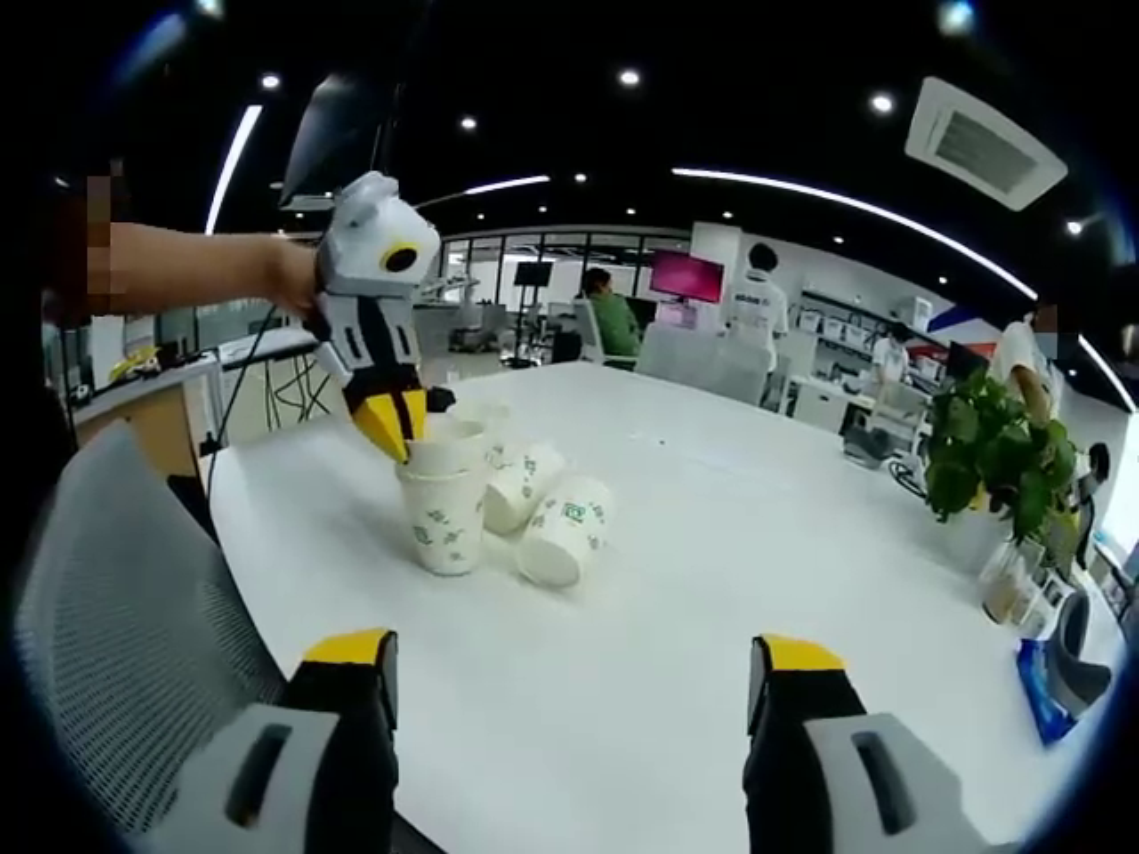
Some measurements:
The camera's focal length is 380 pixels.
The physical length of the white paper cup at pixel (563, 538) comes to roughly 3.7 inches.
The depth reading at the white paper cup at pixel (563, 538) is 10.4 inches.
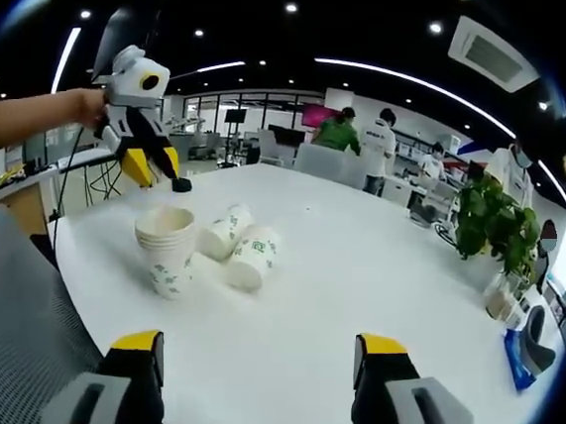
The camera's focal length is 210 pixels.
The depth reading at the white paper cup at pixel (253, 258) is 10.6 inches.
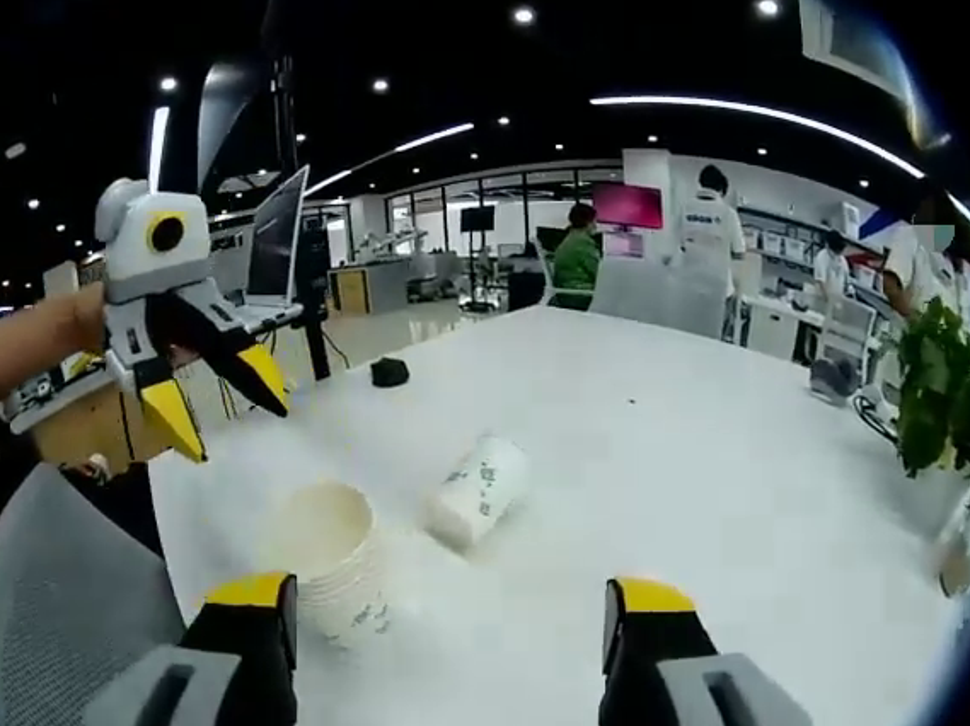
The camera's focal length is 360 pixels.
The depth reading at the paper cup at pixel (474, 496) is 10.7 inches.
